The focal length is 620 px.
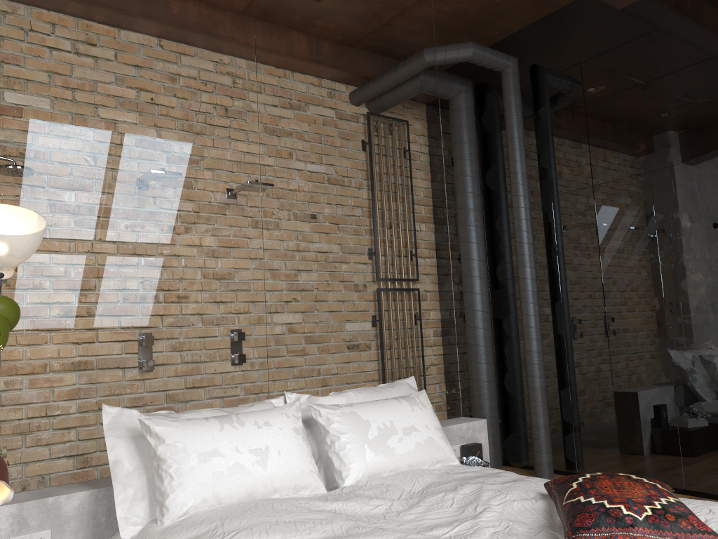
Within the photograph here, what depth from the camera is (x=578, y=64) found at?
4438 mm

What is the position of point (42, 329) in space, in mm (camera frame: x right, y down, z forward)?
(-1340, 254, 2633)

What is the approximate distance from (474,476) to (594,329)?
78.7 inches

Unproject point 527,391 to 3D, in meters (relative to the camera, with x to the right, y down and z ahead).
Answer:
(1.28, 0.92, 4.73)

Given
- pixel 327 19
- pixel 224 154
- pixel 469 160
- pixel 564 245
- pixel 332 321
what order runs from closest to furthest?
1. pixel 224 154
2. pixel 332 321
3. pixel 327 19
4. pixel 564 245
5. pixel 469 160

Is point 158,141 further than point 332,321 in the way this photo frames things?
No

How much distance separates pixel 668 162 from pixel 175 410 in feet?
10.7

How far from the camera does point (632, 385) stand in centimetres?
406

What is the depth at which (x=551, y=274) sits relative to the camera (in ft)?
15.0

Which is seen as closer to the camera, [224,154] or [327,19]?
[224,154]

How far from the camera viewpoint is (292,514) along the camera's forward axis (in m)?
2.22

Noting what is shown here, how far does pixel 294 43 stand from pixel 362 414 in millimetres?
2142

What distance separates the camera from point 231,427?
2.52 meters

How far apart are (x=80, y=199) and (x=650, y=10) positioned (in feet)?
11.9

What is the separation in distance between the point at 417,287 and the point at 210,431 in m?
1.85

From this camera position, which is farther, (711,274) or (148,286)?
(711,274)

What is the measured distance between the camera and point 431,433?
120 inches

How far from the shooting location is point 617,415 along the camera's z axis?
414cm

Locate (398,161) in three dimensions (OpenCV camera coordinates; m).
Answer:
(0.25, -0.69, 3.99)

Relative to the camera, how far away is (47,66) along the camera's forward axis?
2.77 metres

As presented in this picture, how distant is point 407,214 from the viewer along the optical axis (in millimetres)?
3973

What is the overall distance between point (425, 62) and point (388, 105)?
20.5 inches

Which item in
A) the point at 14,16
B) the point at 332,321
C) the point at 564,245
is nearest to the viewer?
the point at 14,16
